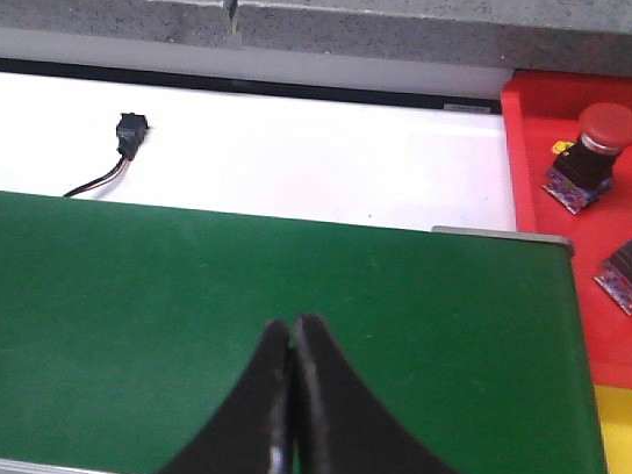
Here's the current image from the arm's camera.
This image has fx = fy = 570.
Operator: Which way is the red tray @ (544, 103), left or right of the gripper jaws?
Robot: Right.
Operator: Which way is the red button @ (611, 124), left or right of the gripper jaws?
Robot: Right.
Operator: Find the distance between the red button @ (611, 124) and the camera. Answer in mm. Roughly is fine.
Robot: 363 millimeters.
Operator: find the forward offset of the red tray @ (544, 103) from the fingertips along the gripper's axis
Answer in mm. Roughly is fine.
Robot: 362 millimeters.
